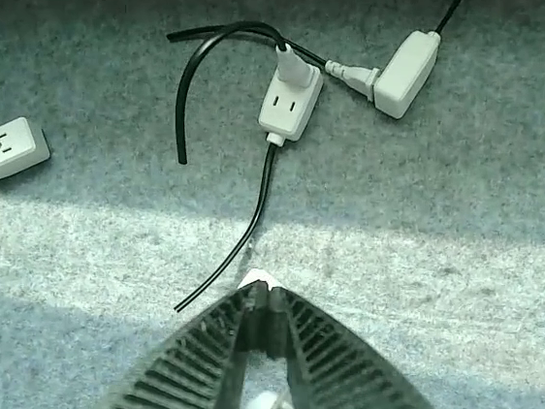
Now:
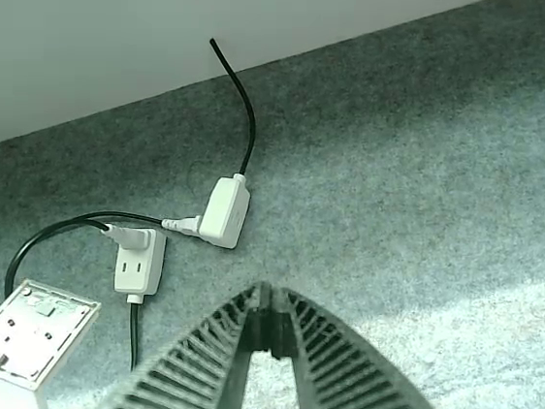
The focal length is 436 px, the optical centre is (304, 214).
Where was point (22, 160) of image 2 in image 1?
out of view
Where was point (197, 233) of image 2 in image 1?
[369, 88]
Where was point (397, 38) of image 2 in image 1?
out of view
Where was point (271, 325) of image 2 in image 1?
moved
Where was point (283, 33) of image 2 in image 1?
out of view
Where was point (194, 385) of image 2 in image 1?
on the gripper
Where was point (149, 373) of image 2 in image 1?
on the gripper
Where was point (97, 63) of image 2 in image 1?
out of view
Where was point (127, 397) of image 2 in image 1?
on the gripper
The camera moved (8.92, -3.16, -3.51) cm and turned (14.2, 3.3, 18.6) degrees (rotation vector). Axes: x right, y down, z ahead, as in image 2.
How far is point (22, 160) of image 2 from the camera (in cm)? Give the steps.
Same point in image 1: out of view, so can't triangulate
Depth: about 41.6 cm
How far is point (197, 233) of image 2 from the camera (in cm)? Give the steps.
Same point in image 1: (369, 88)
Lens distortion: small
Corrected for the turn = (369, 88) rotated by (-14.2, -3.3, -18.6) degrees = (317, 189)
Disparity in x = 317 - 197 = 120 px
Pixels from centre = 317 - 304 = 13 px
Depth = (focal length * move right - pixels from centre * move ahead) / disparity = (436 * 8.92 - 13 * (-3.51)) / 120 = (3889.12 - (-45.63)) / 120 = 3934.75 / 120 = 32.8 cm
